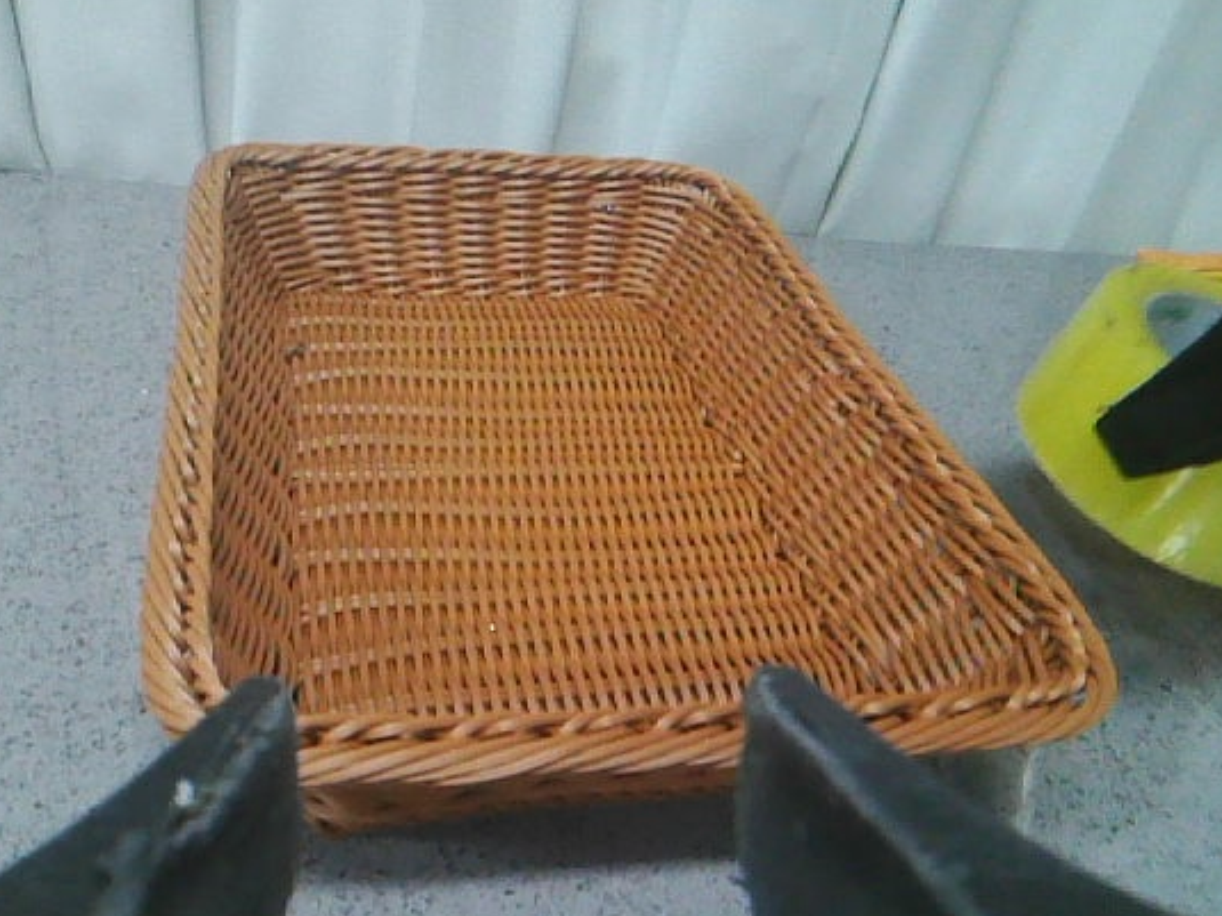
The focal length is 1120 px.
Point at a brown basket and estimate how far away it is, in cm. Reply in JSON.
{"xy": [540, 439], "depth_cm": 43.3}
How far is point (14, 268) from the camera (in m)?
0.50
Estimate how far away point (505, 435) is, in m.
0.43
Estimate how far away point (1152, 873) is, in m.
0.33
